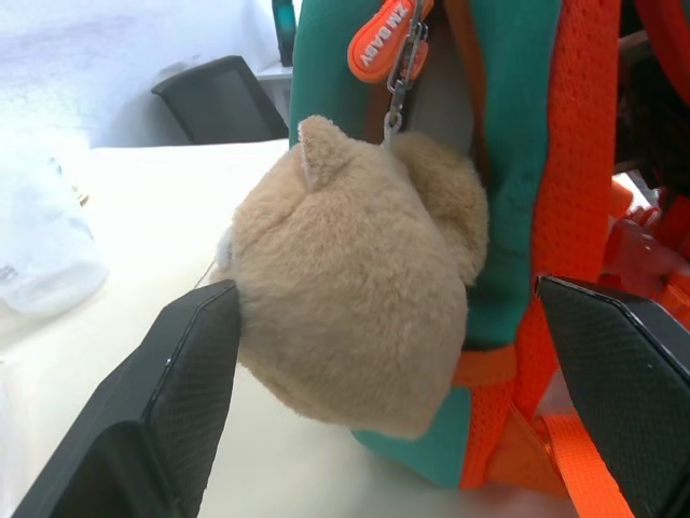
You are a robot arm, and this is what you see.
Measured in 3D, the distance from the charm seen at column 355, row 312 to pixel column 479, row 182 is 5 cm.
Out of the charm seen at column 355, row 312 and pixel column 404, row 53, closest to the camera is the charm seen at column 355, row 312.
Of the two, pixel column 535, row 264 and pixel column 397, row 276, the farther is pixel column 535, row 264.
